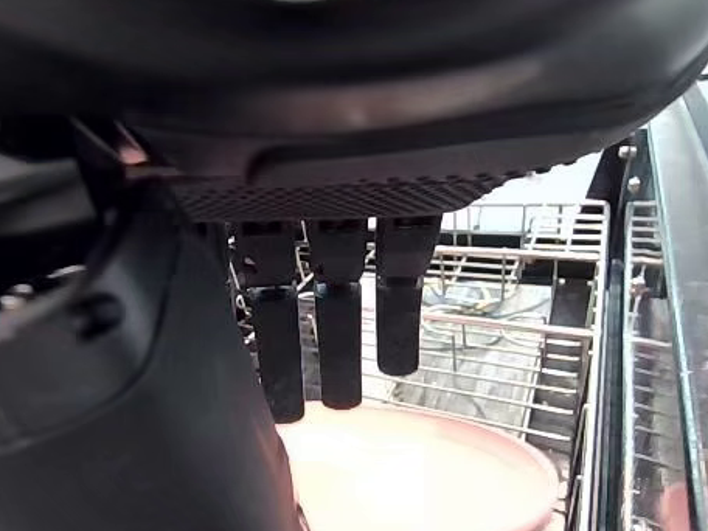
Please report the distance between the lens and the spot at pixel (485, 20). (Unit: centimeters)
About 5.0 cm.

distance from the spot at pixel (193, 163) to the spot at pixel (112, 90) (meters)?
That's roughly 0.014 m.

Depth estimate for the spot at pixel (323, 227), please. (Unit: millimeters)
Somewhere near 131 mm.

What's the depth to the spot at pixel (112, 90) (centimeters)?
About 4.8 cm.

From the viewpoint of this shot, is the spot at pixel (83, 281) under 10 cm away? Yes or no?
yes

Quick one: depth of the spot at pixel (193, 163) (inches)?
Looks like 2.4 in.

